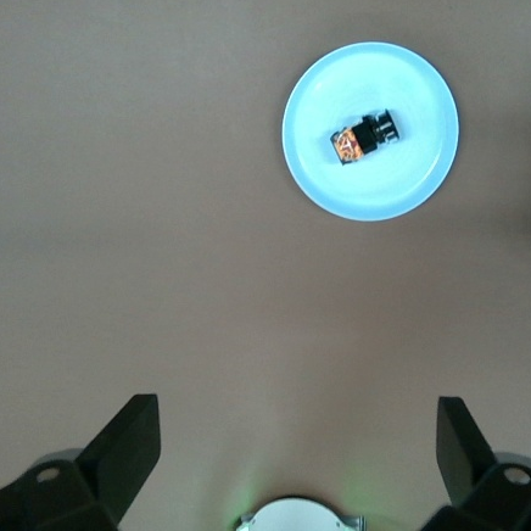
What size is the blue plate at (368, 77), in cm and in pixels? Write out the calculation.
Actual size ≈ 18.5 cm
Opposite edges: (370, 43), (370, 219)
Apparent size = 219 - 43 = 176 px
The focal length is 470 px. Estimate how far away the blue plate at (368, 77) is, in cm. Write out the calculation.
Depth = focal length * actual size / apparent size = 470 * 18.5 / 176 = 49.4 cm
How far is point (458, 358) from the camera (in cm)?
60.2
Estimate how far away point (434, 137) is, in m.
0.50
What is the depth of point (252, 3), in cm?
47.9
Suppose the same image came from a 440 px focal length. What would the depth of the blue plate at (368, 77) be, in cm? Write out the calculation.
Depth = focal length * actual size / apparent size = 440 * 18.5 / 176 = 46.2 cm
